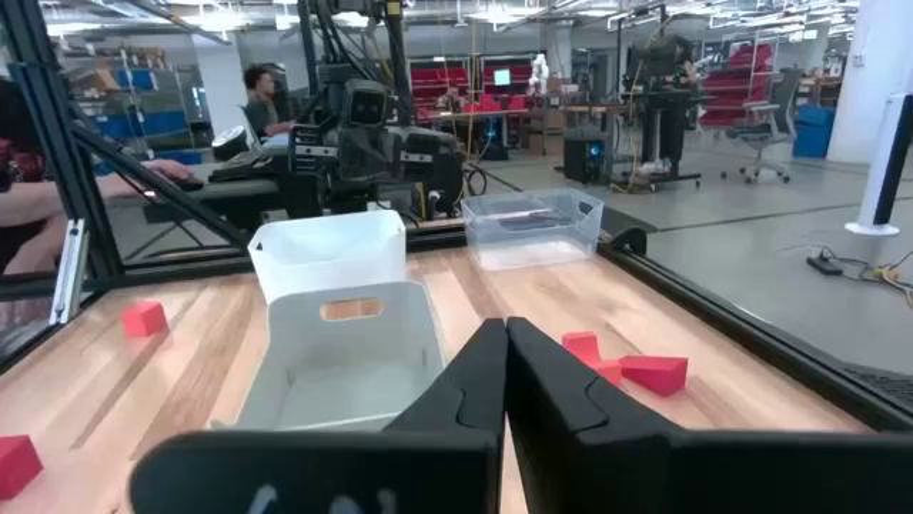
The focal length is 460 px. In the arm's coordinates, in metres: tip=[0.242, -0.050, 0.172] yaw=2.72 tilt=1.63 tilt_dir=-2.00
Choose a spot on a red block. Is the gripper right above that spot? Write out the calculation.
Red block: at (20, 464)
Going straight down, the gripper lands: below the picture
Gap right in the picture ≈ -0.330 m
Gap up in the picture ≈ 0.163 m
Picture right, in the arm's axes = (cos(yaw), sin(yaw)) = (cos(2.72), sin(2.72)) = (-0.912, 0.409)
Picture up, in the arm's axes = (-sin(yaw), cos(yaw)) = (-0.409, -0.912)
Move = gap right × picture right + gap up × picture up = -0.330 × (-0.912, 0.409) + 0.163 × (-0.409, -0.912) = (0.234, -0.284) m
Goal = tip + move = (0.242, -0.050) + (0.234, -0.284) = (0.476, -0.334) m
Distance to move = √(0.234² + (-0.284)²) = 0.368 m
Lined up (within 0.02 m)? 0.368 ≥ 0.02, so no
